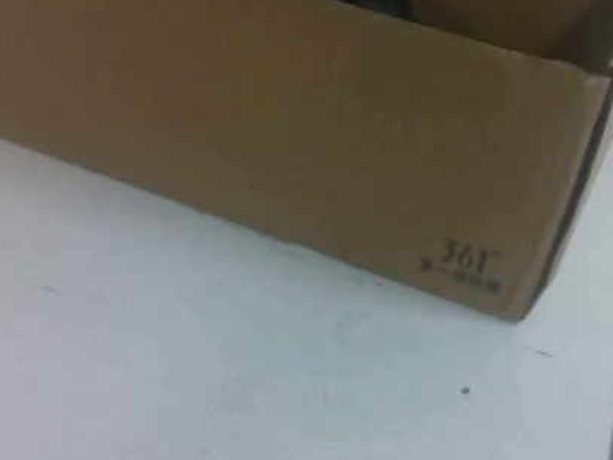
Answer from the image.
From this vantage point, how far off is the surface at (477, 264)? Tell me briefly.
37.9 centimetres, roughly.
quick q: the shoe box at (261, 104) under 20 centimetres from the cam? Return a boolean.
False
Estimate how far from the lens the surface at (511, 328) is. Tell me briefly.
It's roughly 39.3 centimetres from the lens.
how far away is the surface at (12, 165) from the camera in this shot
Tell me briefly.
It's 47.2 centimetres away.
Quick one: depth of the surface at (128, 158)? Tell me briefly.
The camera is 44.0 centimetres from the surface at (128, 158).
